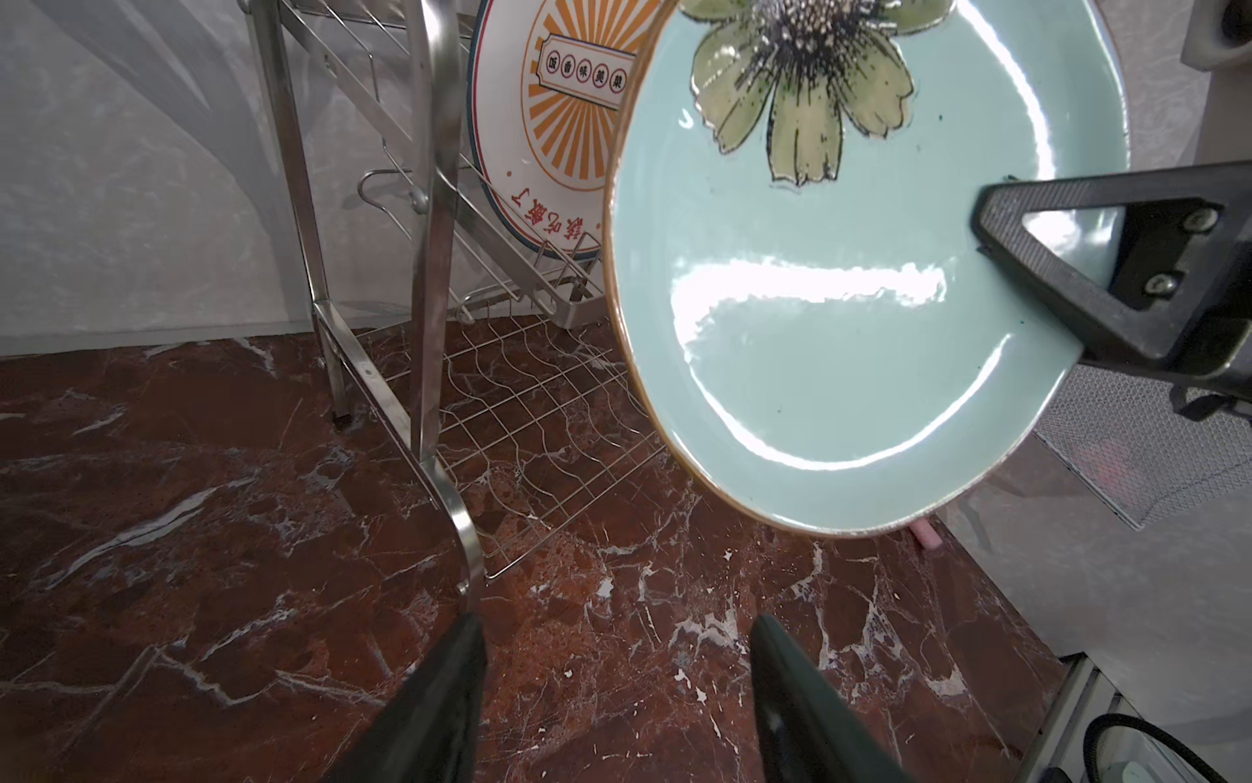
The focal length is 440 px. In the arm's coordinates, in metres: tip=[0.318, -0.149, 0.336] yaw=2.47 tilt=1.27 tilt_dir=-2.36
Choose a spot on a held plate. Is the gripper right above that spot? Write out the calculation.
Held plate: at (846, 340)
Where the gripper would land: below the picture
Gap right in the picture ≈ 0.080 m
Gap up in the picture ≈ 0.094 m
Picture right, in the arm's axes = (cos(yaw), sin(yaw)) = (cos(2.47), sin(2.47)) = (-0.783, 0.622)
Picture up, in the arm's axes = (-sin(yaw), cos(yaw)) = (-0.622, -0.783)
Move = gap right × picture right + gap up × picture up = 0.080 × (-0.783, 0.622) + 0.094 × (-0.622, -0.783) = (-0.121, -0.024) m
New position = tip + move = (0.318, -0.149) + (-0.121, -0.024) = (0.197, -0.173) m
Distance to move = √((-0.121)² + (-0.024)²) = 0.123 m
Lined up (within 0.02 m)? 0.123 ≥ 0.02, so no
